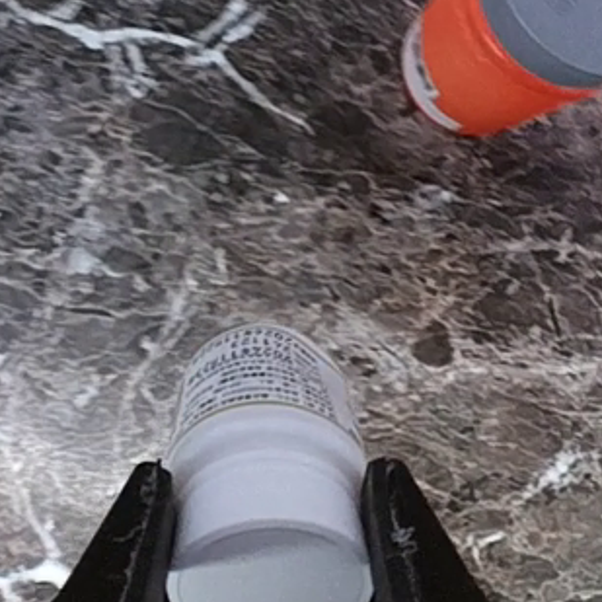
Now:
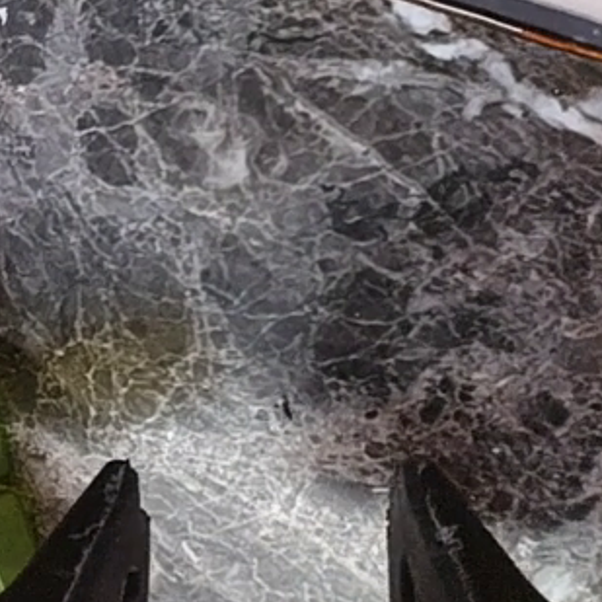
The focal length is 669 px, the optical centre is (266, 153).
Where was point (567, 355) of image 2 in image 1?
[56, 129]
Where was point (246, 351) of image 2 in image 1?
out of view
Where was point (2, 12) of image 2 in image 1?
out of view
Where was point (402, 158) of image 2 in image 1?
out of view
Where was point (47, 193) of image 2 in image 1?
out of view
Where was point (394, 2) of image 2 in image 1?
out of view
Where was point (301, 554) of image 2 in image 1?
out of view
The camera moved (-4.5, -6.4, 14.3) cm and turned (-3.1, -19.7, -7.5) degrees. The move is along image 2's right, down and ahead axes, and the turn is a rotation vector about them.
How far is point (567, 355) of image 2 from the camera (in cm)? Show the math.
Match in image 1: (56, 129)
Lens distortion: too large to triangulate
Estimated depth ≈ 11.0 cm
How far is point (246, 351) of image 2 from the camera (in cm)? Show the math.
Match in image 1: out of view, so can't triangulate
Estimated depth ≈ 13.0 cm
